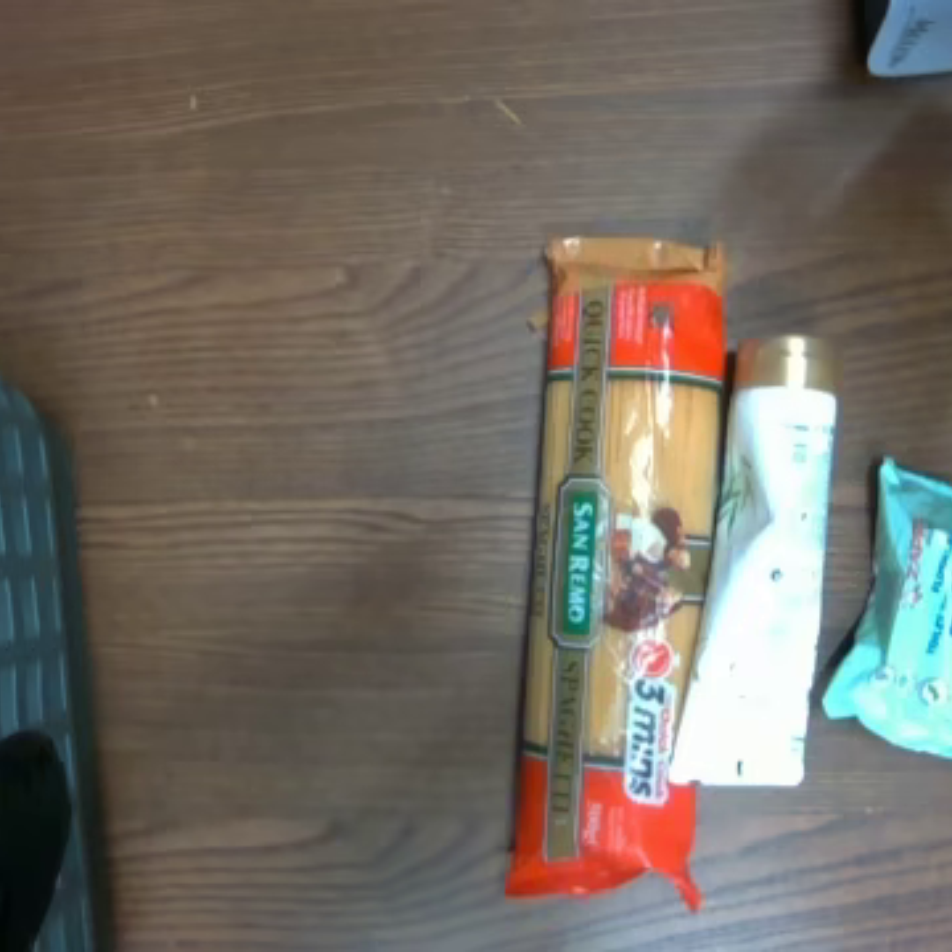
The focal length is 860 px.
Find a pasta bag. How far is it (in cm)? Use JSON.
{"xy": [625, 514], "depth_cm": 40.1}
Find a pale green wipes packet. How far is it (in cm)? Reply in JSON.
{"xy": [918, 683], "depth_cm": 39.5}
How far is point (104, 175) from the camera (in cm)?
46.9
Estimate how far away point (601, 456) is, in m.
0.408
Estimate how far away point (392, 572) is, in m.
0.443
